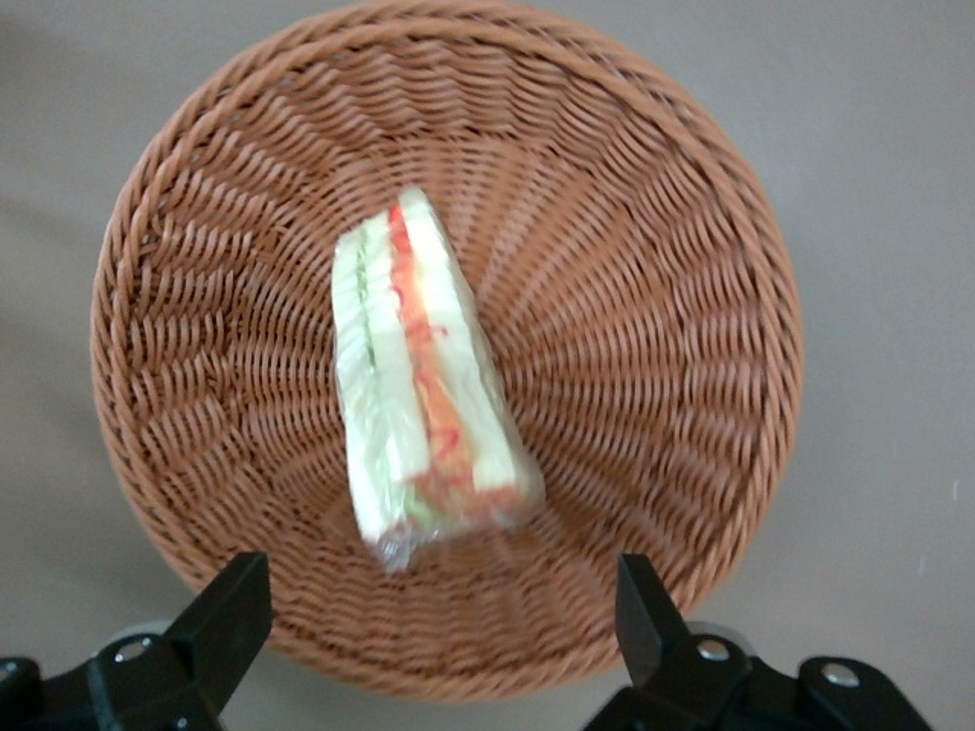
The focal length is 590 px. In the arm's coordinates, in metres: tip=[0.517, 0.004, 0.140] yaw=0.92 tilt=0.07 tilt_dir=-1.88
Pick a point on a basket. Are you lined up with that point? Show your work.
Basket: pixel (669, 305)
Going straight down, the gripper lands at: (453, 541)
Gap right in the image ≈ 0.087 m
Gap up in the image ≈ 0.061 m
Image right, in the arm's axes = (cos(yaw), sin(yaw)) = (cos(0.92), sin(0.92)) = (0.606, 0.796)
Image up, in the arm's axes = (-sin(yaw), cos(yaw)) = (-0.796, 0.606)
Move = gap right · image right + gap up · image up = 0.087 · (0.606, 0.796) + 0.061 · (-0.796, 0.606) = (0.004, 0.106) m
Goal = tip + move = (0.517, 0.004) + (0.004, 0.106) = (0.521, 0.110) m
Length of the move = √(0.004² + 0.106²) = 0.106 m
Lined up (within 0.02 m)? 0.106 ≥ 0.02, so no
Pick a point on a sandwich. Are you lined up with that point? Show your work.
Sandwich: pixel (428, 405)
Going straight down, the gripper lands at: (453, 541)
Gap right in the image ≈ -0.008 m
Gap up in the image ≈ 0.038 m
Image right, in the arm's axes = (cos(yaw), sin(yaw)) = (cos(0.92), sin(0.92)) = (0.606, 0.796)
Image up, in the arm's axes = (-sin(yaw), cos(yaw)) = (-0.796, 0.606)
Move = gap right · image right + gap up · image up = -0.008 · (0.606, 0.796) + 0.038 · (-0.796, 0.606) = (-0.035, 0.017) m
Goal = tip + move = (0.517, 0.004) + (-0.035, 0.017) = (0.482, 0.021) m
Length of the move = √((-0.035)² + 0.017²) = 0.039 m
Lined up (within 0.02 m)? 0.039 ≥ 0.02, so no
